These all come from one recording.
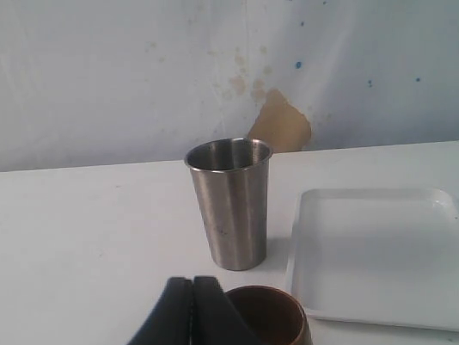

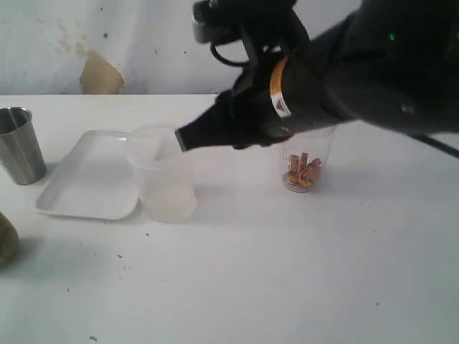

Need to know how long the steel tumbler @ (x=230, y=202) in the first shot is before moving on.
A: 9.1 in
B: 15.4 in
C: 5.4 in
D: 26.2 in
C
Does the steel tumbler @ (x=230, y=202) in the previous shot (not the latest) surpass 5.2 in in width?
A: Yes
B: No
B
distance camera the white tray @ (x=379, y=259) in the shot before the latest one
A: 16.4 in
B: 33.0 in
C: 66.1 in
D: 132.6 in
A
